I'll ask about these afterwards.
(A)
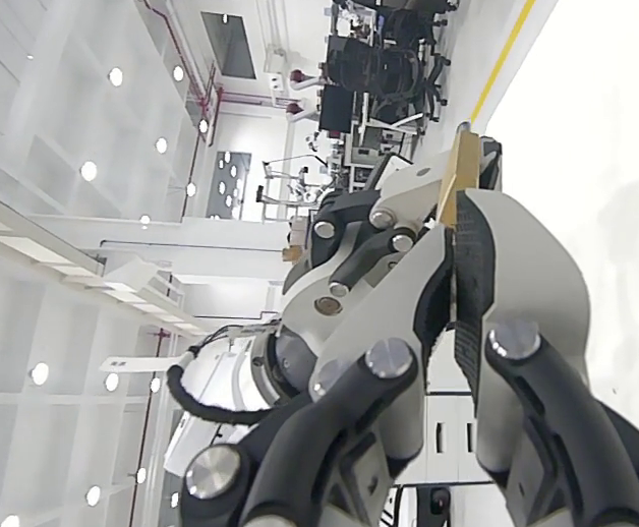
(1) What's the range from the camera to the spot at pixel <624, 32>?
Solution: 11.1 inches
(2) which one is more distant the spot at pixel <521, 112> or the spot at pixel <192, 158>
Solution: the spot at pixel <192, 158>
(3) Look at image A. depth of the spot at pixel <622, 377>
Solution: 11.8 inches
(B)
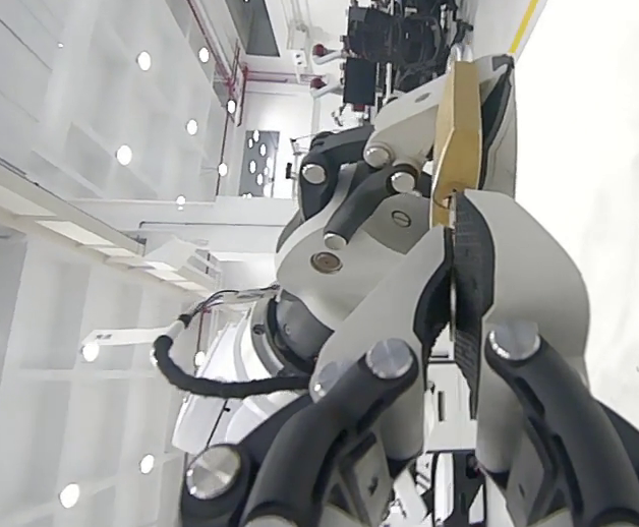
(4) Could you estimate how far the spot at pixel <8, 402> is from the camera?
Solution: 166.6 inches
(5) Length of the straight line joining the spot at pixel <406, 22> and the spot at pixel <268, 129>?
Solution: 123.6 inches
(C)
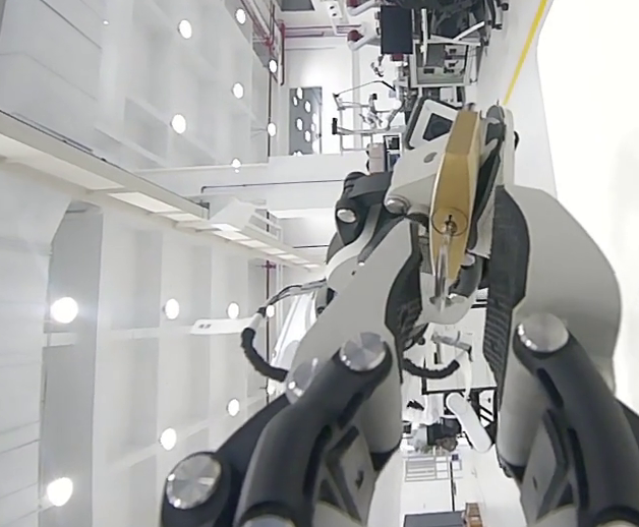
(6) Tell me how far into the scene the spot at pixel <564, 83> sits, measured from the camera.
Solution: 18.2 inches
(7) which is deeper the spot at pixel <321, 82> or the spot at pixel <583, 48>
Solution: the spot at pixel <321, 82>
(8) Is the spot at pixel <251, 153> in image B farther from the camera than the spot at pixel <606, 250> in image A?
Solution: yes
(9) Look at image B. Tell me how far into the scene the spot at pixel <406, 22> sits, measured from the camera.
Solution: 161.9 inches
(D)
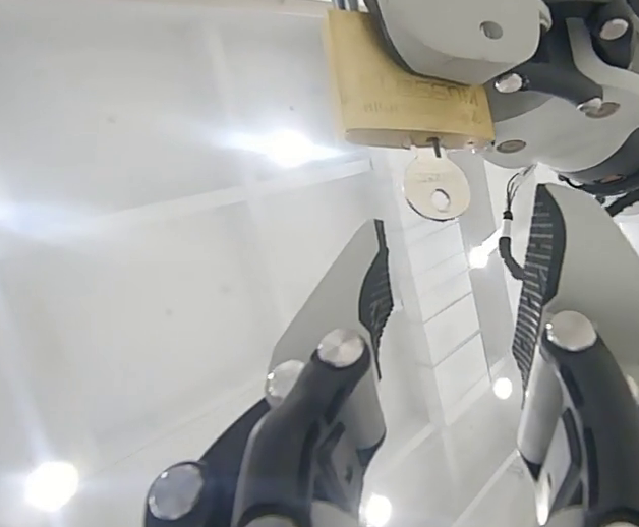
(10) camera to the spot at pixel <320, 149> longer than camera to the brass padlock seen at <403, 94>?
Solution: yes
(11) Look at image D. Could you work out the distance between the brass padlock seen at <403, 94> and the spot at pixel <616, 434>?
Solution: 4.3 inches
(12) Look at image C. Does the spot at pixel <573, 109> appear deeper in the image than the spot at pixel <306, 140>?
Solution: no
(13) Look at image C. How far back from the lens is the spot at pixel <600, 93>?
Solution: 14.7 inches
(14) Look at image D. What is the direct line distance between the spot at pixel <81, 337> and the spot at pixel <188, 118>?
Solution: 54.4 inches
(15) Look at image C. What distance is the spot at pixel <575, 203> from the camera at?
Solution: 18.5 inches
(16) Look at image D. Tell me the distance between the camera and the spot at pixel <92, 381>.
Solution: 114.0 inches
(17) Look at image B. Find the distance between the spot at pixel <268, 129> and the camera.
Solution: 271.5 inches
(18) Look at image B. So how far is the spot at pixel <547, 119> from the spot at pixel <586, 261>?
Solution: 5.9 inches
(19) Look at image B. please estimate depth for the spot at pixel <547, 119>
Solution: 16.6 inches
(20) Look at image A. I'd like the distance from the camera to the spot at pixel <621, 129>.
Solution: 11.5 inches
